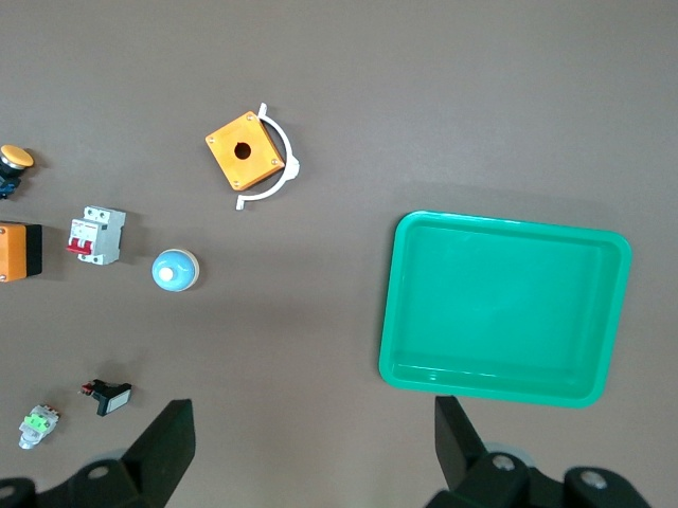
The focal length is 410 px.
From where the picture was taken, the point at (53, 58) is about 577 mm away.
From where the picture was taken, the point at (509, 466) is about 102 mm away.
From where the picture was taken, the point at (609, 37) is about 550 mm away.
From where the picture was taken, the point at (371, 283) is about 610 mm away.
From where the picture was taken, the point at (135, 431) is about 655 mm away.
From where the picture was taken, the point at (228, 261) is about 612 mm away.
